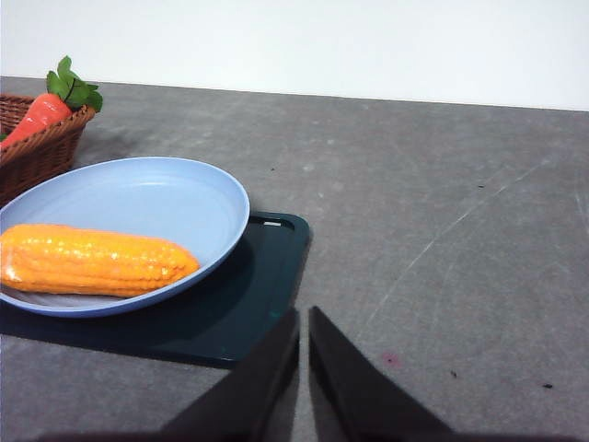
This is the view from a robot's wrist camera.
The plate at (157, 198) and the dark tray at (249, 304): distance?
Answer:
approximately 15.8 centimeters
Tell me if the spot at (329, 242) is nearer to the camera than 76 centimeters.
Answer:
yep
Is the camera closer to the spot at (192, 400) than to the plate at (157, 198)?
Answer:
yep
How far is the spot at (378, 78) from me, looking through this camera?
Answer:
approximately 66.6 centimeters
